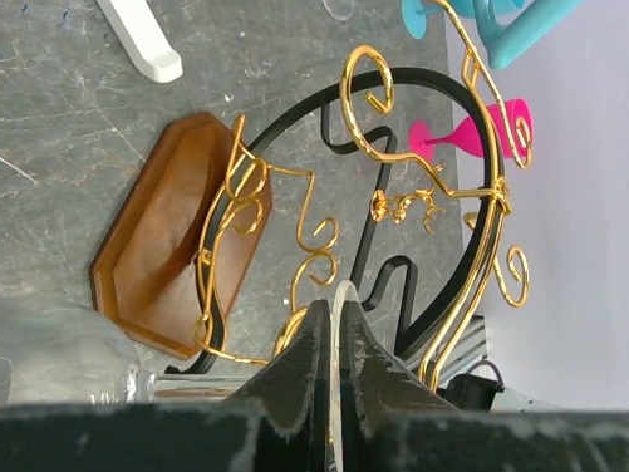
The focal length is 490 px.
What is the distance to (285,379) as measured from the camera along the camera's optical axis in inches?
3.31

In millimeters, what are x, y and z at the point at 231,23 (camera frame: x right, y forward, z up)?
(-84, 504, 217)

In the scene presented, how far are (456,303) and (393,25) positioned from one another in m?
0.599

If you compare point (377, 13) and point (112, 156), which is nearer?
point (112, 156)

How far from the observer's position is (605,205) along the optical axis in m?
0.770

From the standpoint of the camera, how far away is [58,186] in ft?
1.233

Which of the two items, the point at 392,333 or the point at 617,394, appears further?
the point at 617,394

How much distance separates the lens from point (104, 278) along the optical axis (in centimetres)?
38.6

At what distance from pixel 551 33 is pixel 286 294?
63.6 centimetres

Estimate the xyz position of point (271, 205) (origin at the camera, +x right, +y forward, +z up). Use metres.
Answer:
(-0.045, 0.530, 0.033)

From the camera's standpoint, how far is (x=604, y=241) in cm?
77.6

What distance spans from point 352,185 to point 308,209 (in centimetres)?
9.4

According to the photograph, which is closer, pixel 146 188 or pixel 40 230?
pixel 40 230

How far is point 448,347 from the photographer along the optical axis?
0.848 ft

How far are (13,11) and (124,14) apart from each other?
3.00 inches

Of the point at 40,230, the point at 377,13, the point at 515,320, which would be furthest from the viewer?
the point at 515,320

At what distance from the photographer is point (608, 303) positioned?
0.784 meters

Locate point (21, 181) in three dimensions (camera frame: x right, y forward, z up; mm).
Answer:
(-208, 358, 39)

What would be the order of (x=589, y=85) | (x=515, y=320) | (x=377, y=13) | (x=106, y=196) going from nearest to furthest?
(x=106, y=196), (x=377, y=13), (x=589, y=85), (x=515, y=320)

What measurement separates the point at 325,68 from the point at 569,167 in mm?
465

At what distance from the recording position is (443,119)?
853 mm

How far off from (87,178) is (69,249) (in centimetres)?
5.6

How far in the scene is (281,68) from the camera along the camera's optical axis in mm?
556
